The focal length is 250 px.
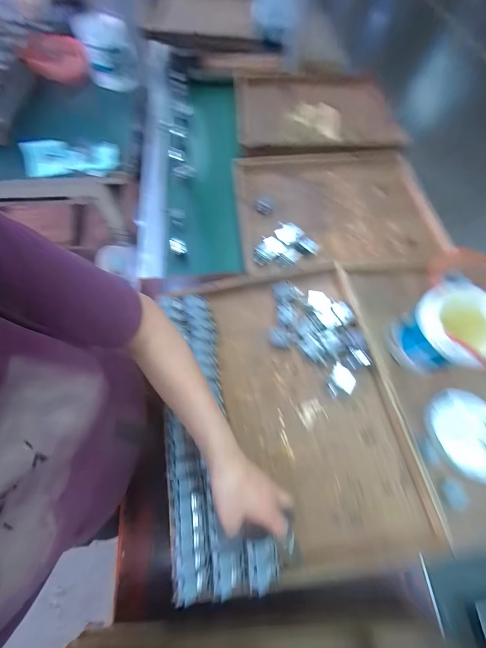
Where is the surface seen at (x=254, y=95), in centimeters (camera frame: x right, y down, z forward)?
(3.6, -72.0, 78.8)

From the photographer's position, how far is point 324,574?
0.351 metres

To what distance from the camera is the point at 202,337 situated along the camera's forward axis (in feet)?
1.549

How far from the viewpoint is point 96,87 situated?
30.39 inches

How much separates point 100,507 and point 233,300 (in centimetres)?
42.1

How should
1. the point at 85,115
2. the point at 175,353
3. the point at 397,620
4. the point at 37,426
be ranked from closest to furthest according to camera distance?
the point at 37,426 → the point at 175,353 → the point at 397,620 → the point at 85,115

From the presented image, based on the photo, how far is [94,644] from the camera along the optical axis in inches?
12.74

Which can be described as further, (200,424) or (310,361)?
(310,361)

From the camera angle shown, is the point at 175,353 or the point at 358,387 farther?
the point at 358,387

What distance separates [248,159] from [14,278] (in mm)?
688

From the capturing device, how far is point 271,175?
70.6cm

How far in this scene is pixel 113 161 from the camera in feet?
2.230

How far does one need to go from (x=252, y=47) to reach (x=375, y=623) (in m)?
1.251

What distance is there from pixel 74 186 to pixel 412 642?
3.543ft

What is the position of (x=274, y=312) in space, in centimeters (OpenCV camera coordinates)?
(6.4, -2.3, 50.3)

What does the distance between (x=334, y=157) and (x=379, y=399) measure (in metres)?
0.633

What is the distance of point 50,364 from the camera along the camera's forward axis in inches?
8.07

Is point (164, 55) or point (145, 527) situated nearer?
point (145, 527)

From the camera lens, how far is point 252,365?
47.7 cm

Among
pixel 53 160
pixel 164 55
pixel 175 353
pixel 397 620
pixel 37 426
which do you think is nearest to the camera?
pixel 37 426

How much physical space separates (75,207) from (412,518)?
49.20 inches

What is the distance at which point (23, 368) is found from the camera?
0.608 ft

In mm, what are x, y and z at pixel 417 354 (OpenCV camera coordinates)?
(299, 53, 428)
